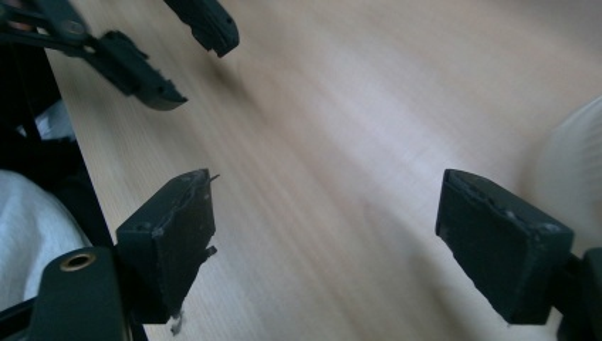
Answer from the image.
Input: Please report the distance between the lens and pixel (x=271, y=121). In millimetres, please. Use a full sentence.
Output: In camera coordinates, pixel (x=271, y=121) has a depth of 180 millimetres.
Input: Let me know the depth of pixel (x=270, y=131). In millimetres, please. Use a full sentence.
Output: The range from the camera to pixel (x=270, y=131) is 178 millimetres.
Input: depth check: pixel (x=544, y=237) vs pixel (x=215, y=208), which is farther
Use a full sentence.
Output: Comparing pixel (x=544, y=237) with pixel (x=215, y=208), the object at greater depth is pixel (x=215, y=208).
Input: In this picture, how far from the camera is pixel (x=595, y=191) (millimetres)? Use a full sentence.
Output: Pixel (x=595, y=191) is at a depth of 123 millimetres.
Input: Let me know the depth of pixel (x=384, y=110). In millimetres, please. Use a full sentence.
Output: The estimated depth of pixel (x=384, y=110) from the camera is 162 millimetres.
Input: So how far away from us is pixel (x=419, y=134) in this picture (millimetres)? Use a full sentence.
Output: The distance between the lens and pixel (x=419, y=134) is 152 millimetres.
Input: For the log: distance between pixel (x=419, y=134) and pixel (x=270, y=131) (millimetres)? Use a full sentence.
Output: The distance of pixel (x=419, y=134) from pixel (x=270, y=131) is about 80 millimetres.
